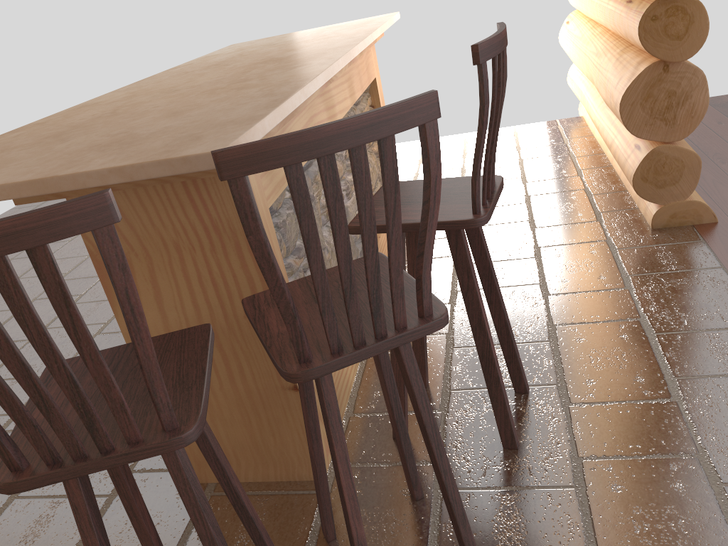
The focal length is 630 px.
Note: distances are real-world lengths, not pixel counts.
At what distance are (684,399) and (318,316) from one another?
147cm

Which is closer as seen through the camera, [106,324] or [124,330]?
[124,330]

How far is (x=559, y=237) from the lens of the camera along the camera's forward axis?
11.6ft

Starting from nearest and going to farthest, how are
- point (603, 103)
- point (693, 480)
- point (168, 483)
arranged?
point (693, 480), point (168, 483), point (603, 103)

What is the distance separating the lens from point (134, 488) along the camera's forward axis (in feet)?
5.14

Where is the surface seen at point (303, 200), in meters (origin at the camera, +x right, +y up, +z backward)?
(-0.10, 0.12, -1.07)

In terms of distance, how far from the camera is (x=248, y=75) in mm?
2448

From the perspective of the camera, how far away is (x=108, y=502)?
2284 millimetres

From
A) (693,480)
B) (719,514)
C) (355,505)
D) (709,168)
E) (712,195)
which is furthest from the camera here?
(709,168)

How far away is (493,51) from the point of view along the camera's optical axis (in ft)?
5.26

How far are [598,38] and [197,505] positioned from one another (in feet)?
13.1

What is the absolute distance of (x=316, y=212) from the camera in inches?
98.7

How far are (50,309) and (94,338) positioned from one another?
2.35 ft

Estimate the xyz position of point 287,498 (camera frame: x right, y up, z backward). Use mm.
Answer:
(-259, -761, -2133)

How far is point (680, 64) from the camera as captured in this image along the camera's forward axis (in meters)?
3.02

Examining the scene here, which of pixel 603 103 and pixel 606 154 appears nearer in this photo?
pixel 603 103

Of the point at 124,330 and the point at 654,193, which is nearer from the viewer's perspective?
the point at 124,330

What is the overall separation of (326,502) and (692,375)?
1412 mm

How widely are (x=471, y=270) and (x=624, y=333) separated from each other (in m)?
1.05

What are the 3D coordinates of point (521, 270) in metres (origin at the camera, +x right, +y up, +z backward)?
(0.82, 0.01, -3.27)

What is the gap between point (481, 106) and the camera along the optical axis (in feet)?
5.31

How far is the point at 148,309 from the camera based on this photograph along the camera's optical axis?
196 centimetres

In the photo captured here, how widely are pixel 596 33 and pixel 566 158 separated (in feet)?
2.92
